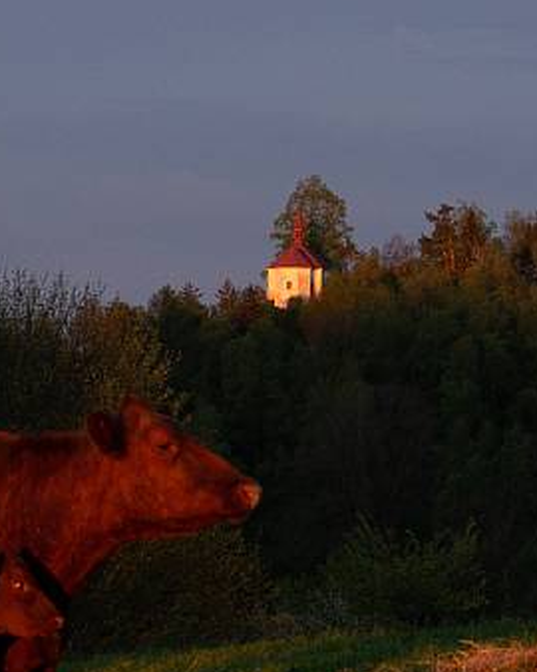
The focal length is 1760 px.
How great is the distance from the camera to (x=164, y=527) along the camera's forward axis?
43.4 feet

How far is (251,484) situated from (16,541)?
1.92m

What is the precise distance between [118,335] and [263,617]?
459 inches

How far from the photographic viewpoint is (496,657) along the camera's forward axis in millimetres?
16190

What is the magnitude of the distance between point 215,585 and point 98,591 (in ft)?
15.2

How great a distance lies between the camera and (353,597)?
37301mm

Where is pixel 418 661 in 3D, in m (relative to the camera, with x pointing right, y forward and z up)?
(1.49, 17.59, -3.23)

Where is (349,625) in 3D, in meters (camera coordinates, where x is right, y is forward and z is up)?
(1.54, 33.96, -5.55)

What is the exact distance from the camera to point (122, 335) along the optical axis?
51224mm

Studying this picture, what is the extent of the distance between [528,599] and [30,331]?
109 feet

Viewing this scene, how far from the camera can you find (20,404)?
46.5 metres

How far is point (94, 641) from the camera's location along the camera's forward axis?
140 ft

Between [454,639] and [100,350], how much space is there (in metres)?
30.4

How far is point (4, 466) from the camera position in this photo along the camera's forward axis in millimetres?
13691

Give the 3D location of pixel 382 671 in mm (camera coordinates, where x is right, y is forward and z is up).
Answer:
(1085, 16819, -3180)

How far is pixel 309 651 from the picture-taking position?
2088 cm

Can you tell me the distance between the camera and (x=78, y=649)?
1565 inches

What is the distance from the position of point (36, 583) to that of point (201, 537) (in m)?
37.2
